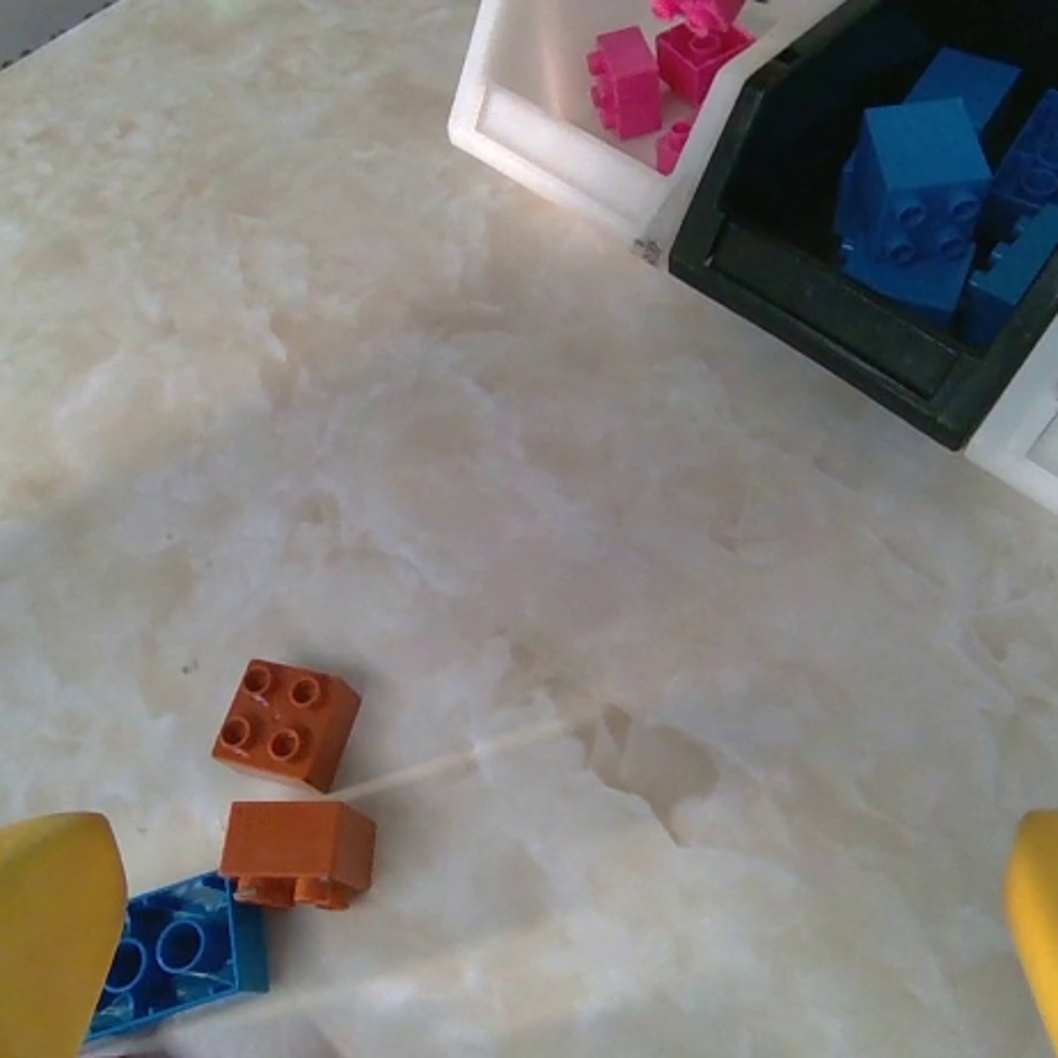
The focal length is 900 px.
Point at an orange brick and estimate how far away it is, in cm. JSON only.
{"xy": [289, 724], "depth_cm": 26.5}
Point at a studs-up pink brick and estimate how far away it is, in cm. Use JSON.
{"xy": [624, 67], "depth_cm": 37.2}
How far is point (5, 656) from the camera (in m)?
0.31
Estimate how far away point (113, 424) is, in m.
0.35
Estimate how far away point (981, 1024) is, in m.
0.22
